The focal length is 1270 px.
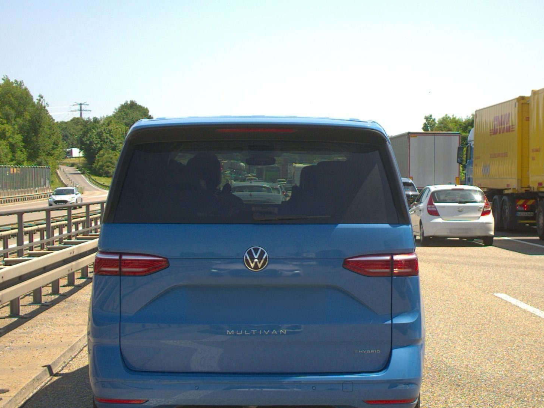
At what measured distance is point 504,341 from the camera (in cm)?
1216

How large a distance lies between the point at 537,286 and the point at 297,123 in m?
12.1

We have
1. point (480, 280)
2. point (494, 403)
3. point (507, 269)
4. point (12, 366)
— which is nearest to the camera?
point (494, 403)

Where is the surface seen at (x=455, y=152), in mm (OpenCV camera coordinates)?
(9008, -2519, 62465)

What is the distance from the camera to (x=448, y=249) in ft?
94.2

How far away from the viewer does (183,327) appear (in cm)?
674

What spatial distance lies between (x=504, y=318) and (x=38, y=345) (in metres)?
5.73

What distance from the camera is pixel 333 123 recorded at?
24.2ft

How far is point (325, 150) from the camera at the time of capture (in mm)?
6827

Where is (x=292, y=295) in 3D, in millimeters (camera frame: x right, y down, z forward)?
(109, 482, 6734)

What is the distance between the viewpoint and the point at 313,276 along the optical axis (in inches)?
263

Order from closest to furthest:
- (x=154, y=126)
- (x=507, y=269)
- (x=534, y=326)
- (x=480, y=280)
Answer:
(x=154, y=126) → (x=534, y=326) → (x=480, y=280) → (x=507, y=269)

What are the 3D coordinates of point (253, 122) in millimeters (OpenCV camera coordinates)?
(-103, -458, 7197)

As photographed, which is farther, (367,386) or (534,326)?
(534,326)

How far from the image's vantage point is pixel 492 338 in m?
12.5

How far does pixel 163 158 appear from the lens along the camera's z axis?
22.7 ft

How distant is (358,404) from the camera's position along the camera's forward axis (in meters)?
6.64

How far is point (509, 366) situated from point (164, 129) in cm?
485

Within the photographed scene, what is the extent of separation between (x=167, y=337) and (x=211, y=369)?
0.29m

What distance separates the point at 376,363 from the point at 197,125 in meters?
1.77

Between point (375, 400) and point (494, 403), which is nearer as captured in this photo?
point (375, 400)

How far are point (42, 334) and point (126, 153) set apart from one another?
538 centimetres

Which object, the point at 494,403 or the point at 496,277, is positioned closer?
the point at 494,403
